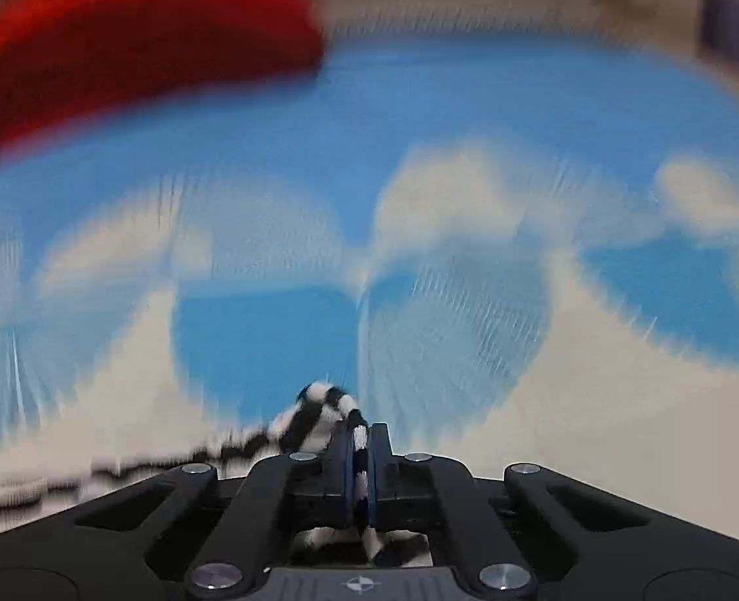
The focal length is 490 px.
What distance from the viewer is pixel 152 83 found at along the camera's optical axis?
61.1cm

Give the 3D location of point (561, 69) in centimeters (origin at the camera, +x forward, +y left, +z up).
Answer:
(67.8, -30.6, 37.0)

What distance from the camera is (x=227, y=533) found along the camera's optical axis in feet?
0.21

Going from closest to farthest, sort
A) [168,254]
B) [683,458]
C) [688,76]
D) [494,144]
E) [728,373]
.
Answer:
[683,458] → [728,373] → [168,254] → [494,144] → [688,76]

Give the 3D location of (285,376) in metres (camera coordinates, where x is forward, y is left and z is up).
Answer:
(0.264, 0.046, -0.041)

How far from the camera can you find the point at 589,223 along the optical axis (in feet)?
1.18

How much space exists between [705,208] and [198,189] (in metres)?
0.48

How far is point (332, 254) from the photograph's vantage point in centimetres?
34.3

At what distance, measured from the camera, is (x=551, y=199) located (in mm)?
385

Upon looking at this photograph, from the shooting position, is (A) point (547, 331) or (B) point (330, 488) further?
(A) point (547, 331)

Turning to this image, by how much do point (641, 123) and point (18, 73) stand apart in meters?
0.86

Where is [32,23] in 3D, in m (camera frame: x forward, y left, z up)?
(0.473, 0.459, 0.387)

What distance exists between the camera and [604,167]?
43.0 centimetres

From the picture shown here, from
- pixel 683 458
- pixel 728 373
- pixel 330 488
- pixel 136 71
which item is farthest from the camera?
pixel 136 71

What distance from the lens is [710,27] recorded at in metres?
0.84

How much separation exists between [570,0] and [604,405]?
1.21 meters

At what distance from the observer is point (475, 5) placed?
3.353 ft

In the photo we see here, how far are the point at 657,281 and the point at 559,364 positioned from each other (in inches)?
4.76

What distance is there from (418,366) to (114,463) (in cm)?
17.4

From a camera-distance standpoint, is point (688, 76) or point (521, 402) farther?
point (688, 76)

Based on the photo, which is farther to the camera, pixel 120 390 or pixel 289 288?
pixel 289 288

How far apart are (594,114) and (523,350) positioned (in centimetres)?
42.5

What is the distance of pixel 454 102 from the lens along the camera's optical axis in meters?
0.55
